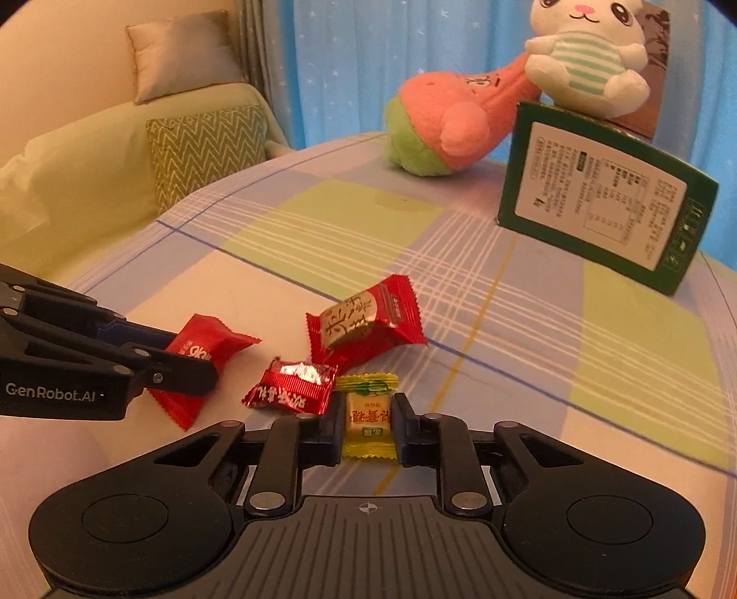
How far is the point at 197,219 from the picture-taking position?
32.4 centimetres

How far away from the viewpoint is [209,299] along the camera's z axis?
0.765ft

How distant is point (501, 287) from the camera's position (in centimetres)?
24.2

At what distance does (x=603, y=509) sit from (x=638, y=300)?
276mm

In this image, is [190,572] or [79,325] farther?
[79,325]

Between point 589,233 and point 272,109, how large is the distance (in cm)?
129.1

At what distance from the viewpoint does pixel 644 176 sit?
203 mm

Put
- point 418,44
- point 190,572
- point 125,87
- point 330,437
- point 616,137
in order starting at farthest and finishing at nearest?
point 125,87
point 418,44
point 616,137
point 330,437
point 190,572

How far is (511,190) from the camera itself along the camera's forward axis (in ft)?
0.939

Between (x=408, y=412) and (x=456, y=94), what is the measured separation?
1.222 feet

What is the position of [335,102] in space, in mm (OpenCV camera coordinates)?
(-102, -708, 970)

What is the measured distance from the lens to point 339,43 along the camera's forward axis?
812mm

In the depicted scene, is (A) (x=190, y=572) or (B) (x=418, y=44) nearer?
(A) (x=190, y=572)

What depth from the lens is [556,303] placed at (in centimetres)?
23.0

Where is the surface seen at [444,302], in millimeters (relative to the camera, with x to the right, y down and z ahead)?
(52, -11, 229)

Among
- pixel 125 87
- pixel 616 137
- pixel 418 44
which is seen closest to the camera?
pixel 616 137

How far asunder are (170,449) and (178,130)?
3.645 ft

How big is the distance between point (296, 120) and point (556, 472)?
137.9cm

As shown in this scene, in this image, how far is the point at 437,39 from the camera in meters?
0.559

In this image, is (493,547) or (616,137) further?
(616,137)

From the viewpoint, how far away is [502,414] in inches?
6.60

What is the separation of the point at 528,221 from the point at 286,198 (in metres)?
0.248

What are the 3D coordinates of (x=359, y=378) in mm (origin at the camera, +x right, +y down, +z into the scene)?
(-3, 27, 158)
